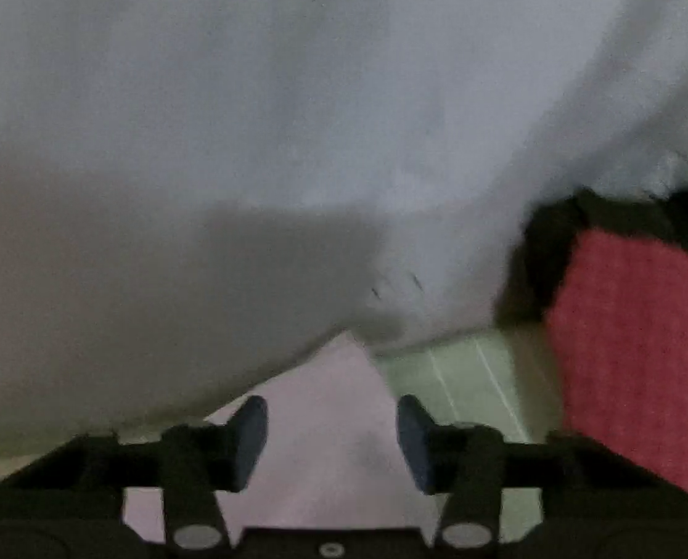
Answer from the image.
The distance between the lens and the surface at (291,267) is 26.2 centimetres.
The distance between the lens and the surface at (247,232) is 23.8 centimetres.
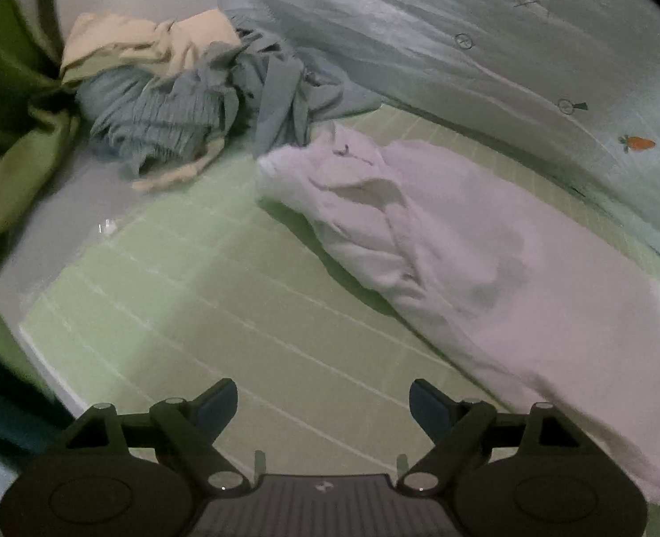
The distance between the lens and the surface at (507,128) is 49.2 centimetres.
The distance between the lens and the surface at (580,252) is 37.6 centimetres.
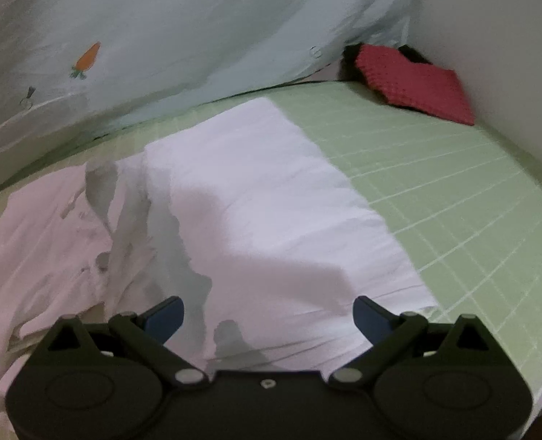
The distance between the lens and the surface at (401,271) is 21.3 centimetres.
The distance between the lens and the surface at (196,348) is 17.2 centimetres.
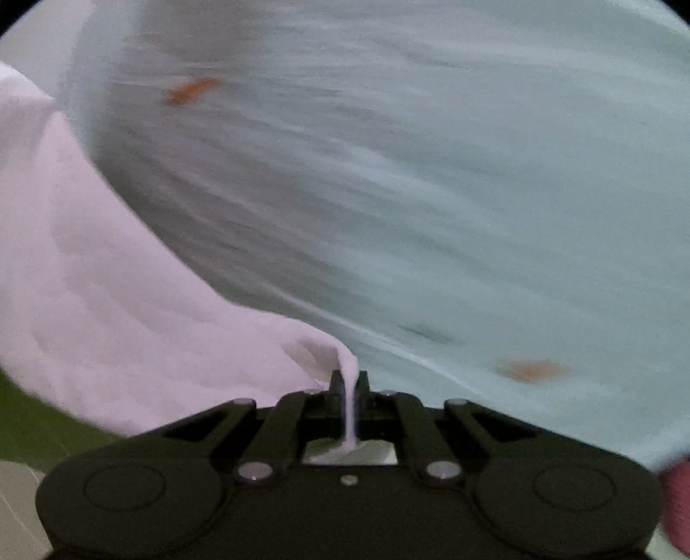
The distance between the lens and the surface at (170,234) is 35.1 centimetres.
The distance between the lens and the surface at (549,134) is 19.4 centimetres.
